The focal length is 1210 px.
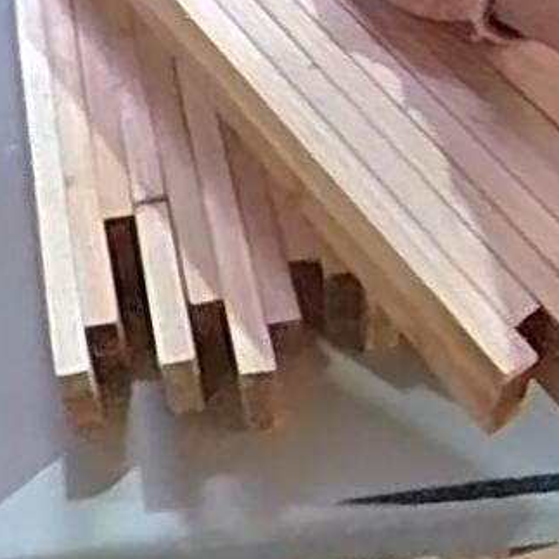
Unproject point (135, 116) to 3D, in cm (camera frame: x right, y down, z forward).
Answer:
(-8.5, -9.7, 71.3)

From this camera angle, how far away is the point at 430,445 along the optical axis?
26.11 inches

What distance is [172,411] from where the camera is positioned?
26.27 inches

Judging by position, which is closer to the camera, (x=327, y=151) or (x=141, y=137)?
(x=327, y=151)

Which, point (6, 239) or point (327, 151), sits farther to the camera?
point (6, 239)

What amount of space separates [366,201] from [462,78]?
95 millimetres

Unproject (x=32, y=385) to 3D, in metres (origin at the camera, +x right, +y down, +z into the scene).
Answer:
(-0.136, 0.058, 0.667)

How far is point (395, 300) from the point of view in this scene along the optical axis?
2.016ft

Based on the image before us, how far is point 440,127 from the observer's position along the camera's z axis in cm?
63.1

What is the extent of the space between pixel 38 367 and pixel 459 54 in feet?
0.938

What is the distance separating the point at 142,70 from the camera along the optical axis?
0.737 meters

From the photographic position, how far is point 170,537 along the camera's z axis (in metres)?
0.636

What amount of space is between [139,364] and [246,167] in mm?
127

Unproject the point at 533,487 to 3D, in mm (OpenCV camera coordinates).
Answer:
(128, 104, 649)

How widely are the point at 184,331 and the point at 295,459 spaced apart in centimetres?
9.3

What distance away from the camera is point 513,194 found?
1.997 feet

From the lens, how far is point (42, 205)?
675 millimetres

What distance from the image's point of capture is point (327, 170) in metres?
0.624

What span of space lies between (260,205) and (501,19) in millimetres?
163

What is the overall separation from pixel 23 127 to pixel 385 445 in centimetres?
29.1
